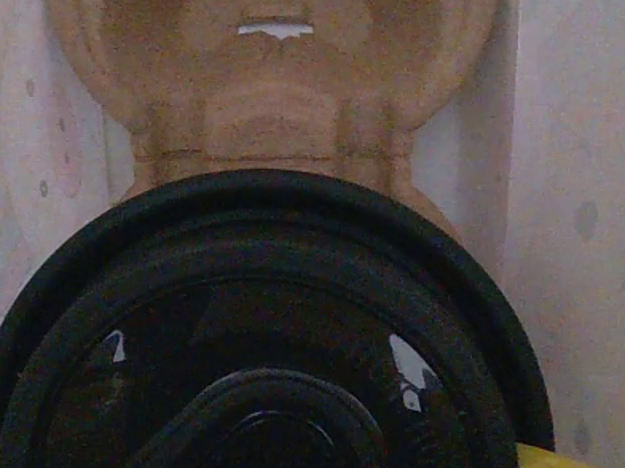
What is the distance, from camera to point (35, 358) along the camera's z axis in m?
0.078

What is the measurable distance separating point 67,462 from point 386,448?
0.040 m

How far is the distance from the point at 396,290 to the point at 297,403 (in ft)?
0.061

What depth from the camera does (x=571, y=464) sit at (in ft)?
0.282

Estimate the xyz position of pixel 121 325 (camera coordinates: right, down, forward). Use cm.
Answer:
(-2.4, 1.2, 7.7)

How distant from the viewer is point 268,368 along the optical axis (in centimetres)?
7.7

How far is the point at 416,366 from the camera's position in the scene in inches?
3.10

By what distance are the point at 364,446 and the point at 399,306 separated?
18mm

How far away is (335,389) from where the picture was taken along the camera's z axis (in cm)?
7.7

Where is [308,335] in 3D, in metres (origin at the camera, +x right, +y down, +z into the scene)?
(-0.001, 0.013, 0.078)

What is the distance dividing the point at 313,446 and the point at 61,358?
34 millimetres

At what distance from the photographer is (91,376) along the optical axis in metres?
0.077

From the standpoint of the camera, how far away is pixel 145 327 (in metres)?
0.077

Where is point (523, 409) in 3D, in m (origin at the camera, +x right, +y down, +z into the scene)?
(0.033, 0.028, 0.100)

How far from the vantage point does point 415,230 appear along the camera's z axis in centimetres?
9.6

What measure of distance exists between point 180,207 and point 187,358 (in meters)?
0.025

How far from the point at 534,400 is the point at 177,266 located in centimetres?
6.0

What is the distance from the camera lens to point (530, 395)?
9.9cm
